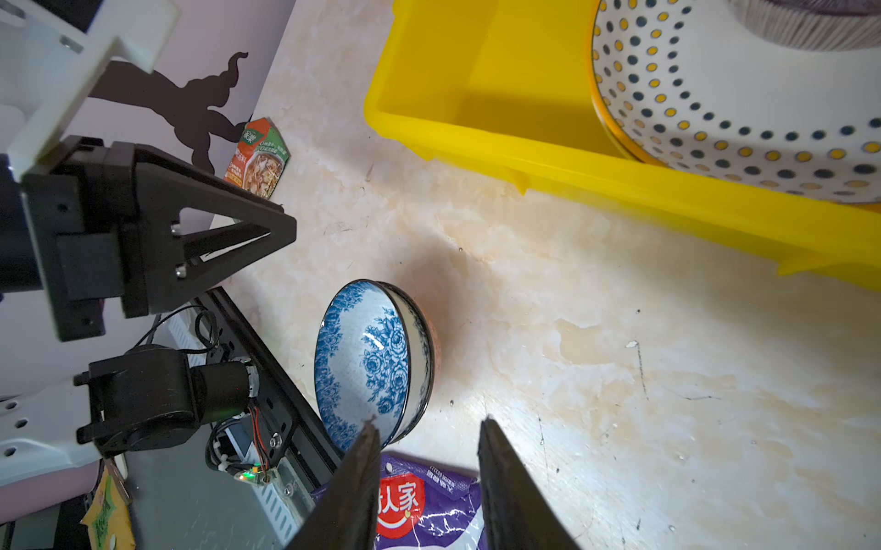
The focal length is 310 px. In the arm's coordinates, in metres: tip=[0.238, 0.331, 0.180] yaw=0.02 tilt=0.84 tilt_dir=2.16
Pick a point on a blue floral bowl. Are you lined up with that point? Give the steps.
Blue floral bowl: pixel (374, 348)
Where the gripper would land, going straight down: (539, 373)
Error right in the picture ≈ -0.140 m
Error up in the picture ≈ 0.017 m
Picture right, in the arm's axes = (cos(yaw), sin(yaw)) = (cos(0.02), sin(0.02)) = (1.000, 0.020)
Picture up, in the arm's axes = (-sin(yaw), cos(yaw)) = (-0.020, 1.000)
Move = error right · picture right + error up · picture up = -0.140 · (1.000, 0.020) + 0.017 · (-0.020, 1.000) = (-0.140, 0.014) m
New position = tip + move = (0.238, 0.331) + (-0.140, 0.014) = (0.098, 0.345) m
Length of the move = √((-0.140)² + 0.014²) = 0.141 m
Lined up (within 0.02 m)? 0.141 ≥ 0.02, so no
